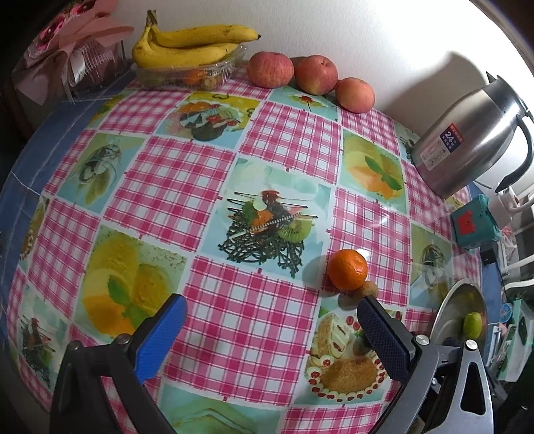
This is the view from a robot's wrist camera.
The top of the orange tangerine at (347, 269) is 3.1 cm above the table.
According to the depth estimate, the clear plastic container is 23.6 cm from the camera.
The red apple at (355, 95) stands 5.5 cm high.
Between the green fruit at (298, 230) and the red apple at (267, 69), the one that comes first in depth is the green fruit.
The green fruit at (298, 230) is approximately 2.2 cm in width.
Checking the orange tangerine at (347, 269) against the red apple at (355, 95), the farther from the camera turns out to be the red apple.
